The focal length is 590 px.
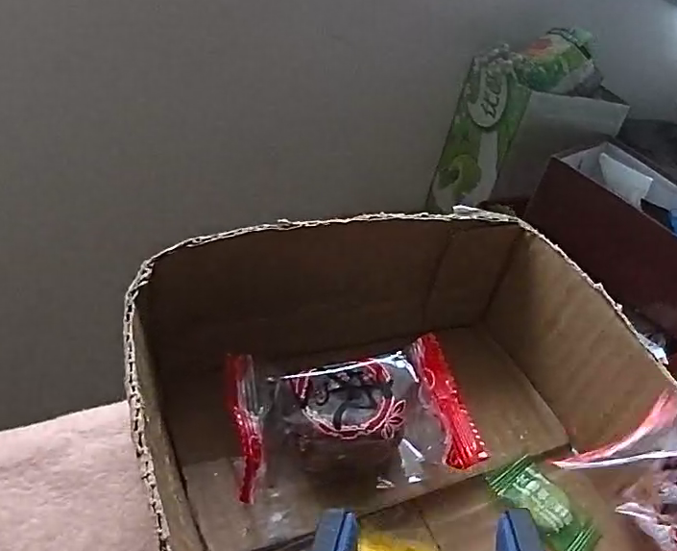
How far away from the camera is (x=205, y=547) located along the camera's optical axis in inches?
6.80

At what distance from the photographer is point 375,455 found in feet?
0.63

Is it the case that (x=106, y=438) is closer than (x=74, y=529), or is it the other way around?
(x=74, y=529)

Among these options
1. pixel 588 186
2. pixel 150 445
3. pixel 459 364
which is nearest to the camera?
pixel 150 445

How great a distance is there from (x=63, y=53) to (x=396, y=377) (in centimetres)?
48.3

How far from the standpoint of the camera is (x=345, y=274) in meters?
0.23

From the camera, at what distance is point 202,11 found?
21.06 inches

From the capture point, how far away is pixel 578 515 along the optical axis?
7.91 inches

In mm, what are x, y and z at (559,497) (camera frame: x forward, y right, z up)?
(204, 84, -84)

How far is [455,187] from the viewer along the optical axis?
30.86 inches

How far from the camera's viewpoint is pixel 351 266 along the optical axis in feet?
0.76

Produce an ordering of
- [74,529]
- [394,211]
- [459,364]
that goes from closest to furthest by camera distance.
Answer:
[74,529]
[459,364]
[394,211]

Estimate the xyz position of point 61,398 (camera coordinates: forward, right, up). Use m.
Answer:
(0.753, -0.392, -0.155)

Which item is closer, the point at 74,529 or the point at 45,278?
the point at 74,529

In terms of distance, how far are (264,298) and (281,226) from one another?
0.096 feet

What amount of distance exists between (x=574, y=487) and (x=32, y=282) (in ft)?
2.03

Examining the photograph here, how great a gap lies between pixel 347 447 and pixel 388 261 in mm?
82

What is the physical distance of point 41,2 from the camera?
453 mm

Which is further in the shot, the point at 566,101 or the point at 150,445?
the point at 566,101

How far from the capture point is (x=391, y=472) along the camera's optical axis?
0.20 m

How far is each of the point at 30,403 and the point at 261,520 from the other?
0.68m

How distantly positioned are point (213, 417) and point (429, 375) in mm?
82

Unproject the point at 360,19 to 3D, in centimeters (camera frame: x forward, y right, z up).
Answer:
(61.7, 1.6, 28.6)
